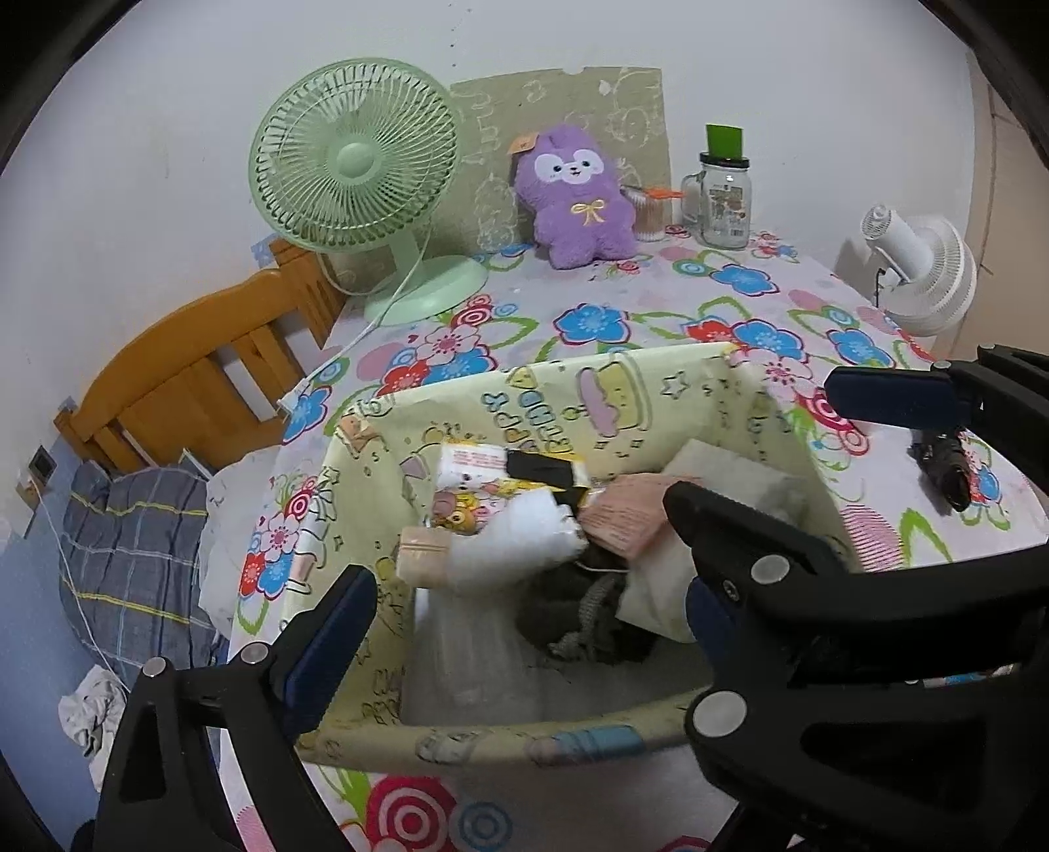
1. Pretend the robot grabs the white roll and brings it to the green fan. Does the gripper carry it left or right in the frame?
Left.
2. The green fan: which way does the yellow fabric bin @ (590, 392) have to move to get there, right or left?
Left.
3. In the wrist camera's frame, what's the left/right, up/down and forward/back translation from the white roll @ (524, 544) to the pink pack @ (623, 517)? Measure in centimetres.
Right: 4.0 centimetres, up: 1.4 centimetres and back: 1.5 centimetres.
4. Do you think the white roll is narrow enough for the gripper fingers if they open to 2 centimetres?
Nope.
